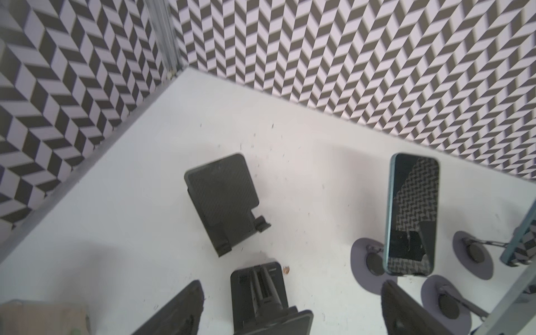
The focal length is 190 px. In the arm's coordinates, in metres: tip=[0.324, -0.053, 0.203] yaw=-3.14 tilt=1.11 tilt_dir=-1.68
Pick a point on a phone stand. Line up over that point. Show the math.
Phone stand: pixel (222, 193)
Going straight down, the gripper lands at: (254, 314)
Gap right in the picture ≈ -0.055 m
Gap up in the picture ≈ 0.109 m
Picture right, in the arm's axes = (cos(yaw), sin(yaw)) = (cos(-3.14), sin(-3.14)) = (-1.000, -0.002)
Picture up, in the arm's axes = (-sin(yaw), cos(yaw)) = (0.002, -1.000)
Move = gap right × picture right + gap up × picture up = -0.055 × (-1.000, -0.002) + 0.109 × (0.002, -1.000) = (0.055, -0.109) m
Goal = tip + move = (0.324, -0.053) + (0.055, -0.109) = (0.379, -0.162) m
Distance to move = √(0.055² + (-0.109)²) = 0.122 m
Already lined up (within 0.02 m)? 0.122 ≥ 0.02, so no
